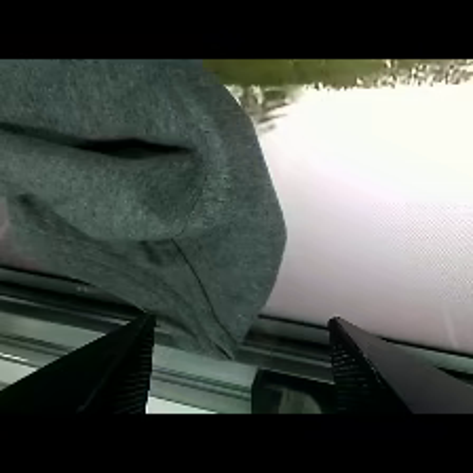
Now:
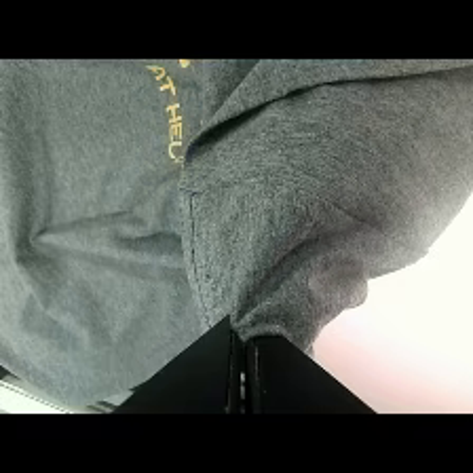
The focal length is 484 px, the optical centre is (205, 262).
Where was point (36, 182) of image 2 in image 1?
out of view
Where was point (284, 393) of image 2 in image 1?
on the gripper
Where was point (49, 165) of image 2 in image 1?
out of view
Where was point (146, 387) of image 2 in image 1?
on the gripper
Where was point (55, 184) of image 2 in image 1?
out of view
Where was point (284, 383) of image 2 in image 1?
on the gripper
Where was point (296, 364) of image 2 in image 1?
on the gripper
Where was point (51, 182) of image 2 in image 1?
out of view
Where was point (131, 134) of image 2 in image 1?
out of view
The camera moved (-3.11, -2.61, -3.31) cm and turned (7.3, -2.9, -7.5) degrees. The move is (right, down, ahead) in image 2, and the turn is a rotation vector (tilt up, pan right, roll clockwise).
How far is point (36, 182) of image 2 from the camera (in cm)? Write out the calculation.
In image 1: out of view, so can't triangulate
Depth ≈ 29.8 cm
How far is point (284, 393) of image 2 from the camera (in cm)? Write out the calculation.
In image 1: it moves with the camera, so can't triangulate
Depth ≈ 11.4 cm
